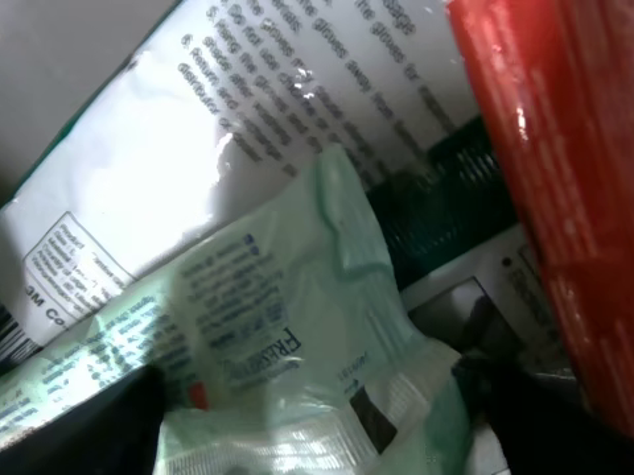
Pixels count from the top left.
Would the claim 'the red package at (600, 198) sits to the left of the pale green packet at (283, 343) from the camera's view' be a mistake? yes
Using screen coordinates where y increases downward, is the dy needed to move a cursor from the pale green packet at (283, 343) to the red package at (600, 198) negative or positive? negative
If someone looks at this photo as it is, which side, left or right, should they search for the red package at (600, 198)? right
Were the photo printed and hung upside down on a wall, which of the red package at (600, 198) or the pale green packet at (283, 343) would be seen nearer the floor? the red package
